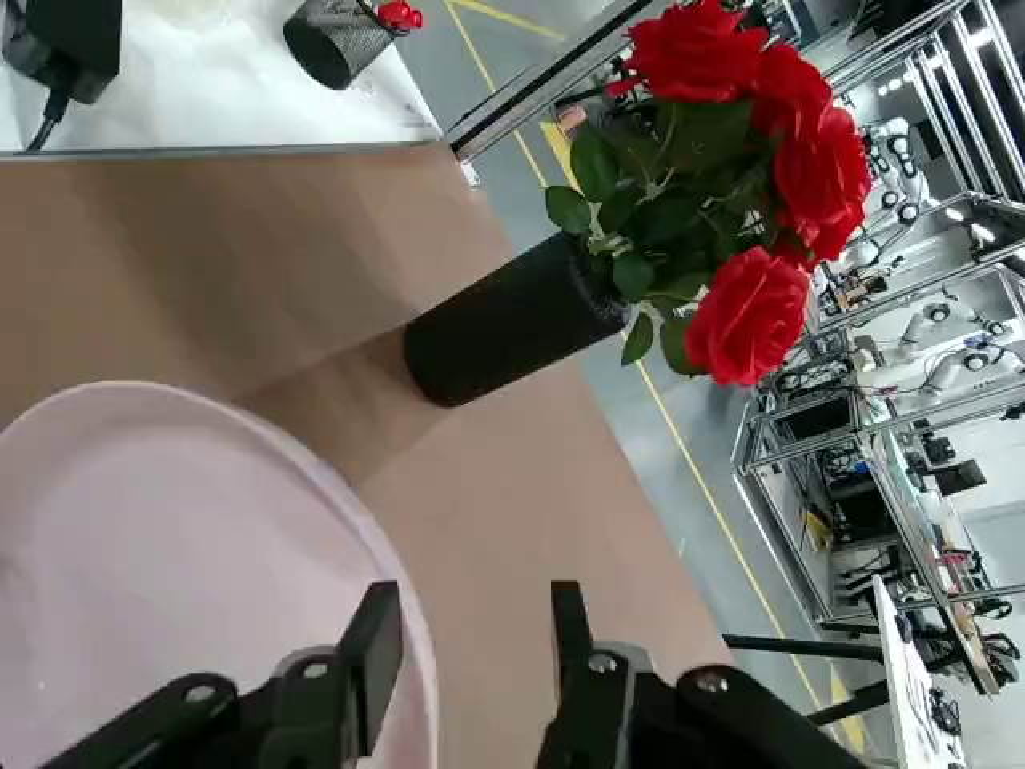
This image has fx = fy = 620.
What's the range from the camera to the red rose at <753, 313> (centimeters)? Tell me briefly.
Roughly 40.4 centimetres from the viewpoint.

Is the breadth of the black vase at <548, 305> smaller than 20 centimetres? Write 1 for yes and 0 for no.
1

